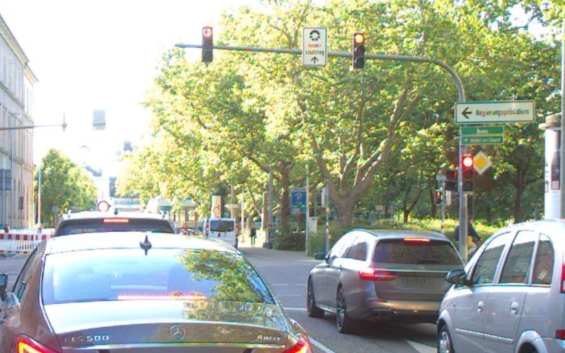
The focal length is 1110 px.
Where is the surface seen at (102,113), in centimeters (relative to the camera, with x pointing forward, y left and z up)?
(4750, 774, 259)

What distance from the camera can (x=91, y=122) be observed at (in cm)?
4736

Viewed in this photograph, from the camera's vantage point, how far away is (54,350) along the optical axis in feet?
18.3

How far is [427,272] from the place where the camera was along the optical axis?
51.4ft

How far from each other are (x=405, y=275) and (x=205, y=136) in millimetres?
55280

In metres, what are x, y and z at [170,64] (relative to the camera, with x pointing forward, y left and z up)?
(70.67, 7.16, 6.81)

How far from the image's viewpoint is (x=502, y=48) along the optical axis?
47543mm

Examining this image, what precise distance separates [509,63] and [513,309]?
41442mm

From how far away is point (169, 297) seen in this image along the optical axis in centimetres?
613

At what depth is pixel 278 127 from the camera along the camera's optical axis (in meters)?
53.4

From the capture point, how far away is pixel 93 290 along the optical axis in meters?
6.41

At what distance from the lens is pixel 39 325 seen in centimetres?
554

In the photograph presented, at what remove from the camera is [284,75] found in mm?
47806

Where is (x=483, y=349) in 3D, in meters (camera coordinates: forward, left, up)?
(10.50, -1.85, -1.53)
